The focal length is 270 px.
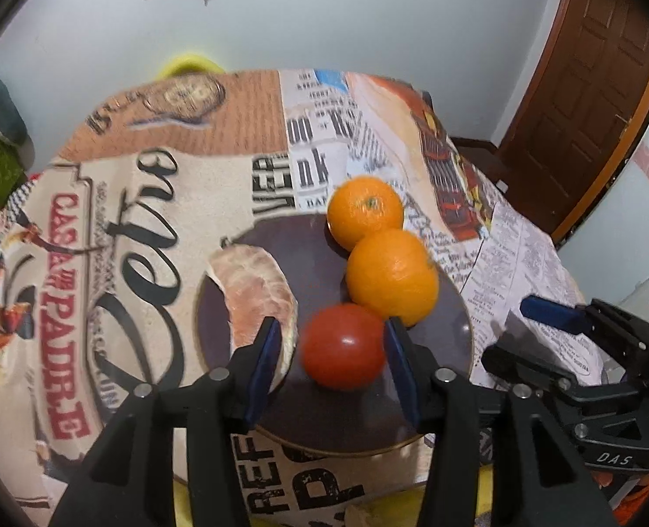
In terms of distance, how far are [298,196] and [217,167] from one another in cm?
9.9

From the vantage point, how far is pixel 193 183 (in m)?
0.243

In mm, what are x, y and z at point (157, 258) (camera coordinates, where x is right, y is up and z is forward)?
(-136, 3, 190)

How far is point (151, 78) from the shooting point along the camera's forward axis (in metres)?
0.715

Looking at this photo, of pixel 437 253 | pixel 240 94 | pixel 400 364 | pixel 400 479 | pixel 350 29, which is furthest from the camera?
pixel 350 29

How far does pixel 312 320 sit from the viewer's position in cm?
13.6

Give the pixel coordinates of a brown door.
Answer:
[586, 104]

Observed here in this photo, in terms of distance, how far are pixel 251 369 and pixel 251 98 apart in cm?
38.4

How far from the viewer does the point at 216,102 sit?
1.030 feet

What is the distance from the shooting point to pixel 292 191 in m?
0.260

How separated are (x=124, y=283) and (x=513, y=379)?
0.835ft

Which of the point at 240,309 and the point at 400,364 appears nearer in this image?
the point at 400,364

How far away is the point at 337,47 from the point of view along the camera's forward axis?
894 millimetres

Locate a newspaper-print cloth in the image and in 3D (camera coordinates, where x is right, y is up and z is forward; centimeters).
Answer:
[136, 235], at (-16.1, 2.3, 18.7)

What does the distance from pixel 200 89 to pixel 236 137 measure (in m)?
0.138

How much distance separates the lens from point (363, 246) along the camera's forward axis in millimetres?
162

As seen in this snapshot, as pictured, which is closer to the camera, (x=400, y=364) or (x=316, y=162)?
(x=400, y=364)

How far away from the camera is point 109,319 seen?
14.5 cm

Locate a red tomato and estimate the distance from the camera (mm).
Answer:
[342, 345], 119 mm

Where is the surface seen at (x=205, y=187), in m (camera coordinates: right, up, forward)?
(-0.120, 0.075, 0.244)

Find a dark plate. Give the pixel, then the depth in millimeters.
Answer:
(333, 431), 121 millimeters
